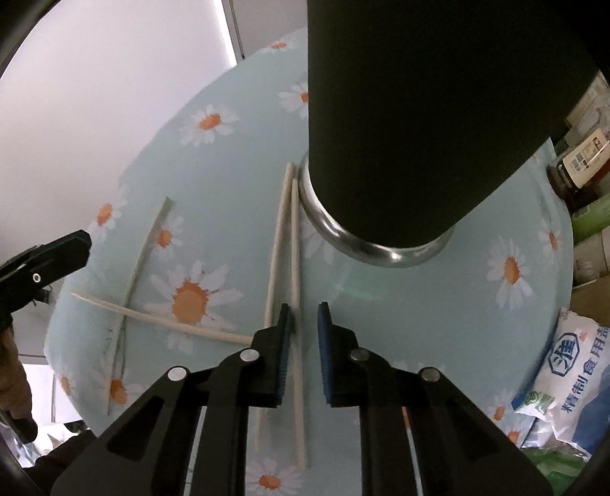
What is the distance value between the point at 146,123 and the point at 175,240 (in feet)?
4.593

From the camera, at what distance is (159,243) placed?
0.147 metres

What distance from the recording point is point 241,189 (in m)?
0.157

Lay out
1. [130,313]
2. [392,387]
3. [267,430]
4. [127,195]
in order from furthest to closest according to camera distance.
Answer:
[127,195]
[130,313]
[267,430]
[392,387]

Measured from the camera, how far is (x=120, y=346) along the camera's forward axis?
0.125 meters

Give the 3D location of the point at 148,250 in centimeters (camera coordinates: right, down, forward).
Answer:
(-11.3, -0.2, 14.6)

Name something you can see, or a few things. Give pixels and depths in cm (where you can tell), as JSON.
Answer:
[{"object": "salt bag", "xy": [568, 377]}, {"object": "dark utensil cup", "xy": [400, 114], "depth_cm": 5.1}]

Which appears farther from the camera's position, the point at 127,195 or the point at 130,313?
the point at 127,195

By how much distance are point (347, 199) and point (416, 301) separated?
77 millimetres

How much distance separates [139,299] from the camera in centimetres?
13.5

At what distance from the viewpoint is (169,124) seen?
0.610 ft

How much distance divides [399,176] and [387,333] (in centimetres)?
9.2

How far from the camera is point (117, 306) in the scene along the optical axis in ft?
0.435

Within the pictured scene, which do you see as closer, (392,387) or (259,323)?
(392,387)

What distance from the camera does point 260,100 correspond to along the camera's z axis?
0.187 meters

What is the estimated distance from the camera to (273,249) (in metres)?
0.143

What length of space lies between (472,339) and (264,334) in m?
0.136

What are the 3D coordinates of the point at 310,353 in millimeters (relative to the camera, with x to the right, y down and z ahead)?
(5, 57, 125)
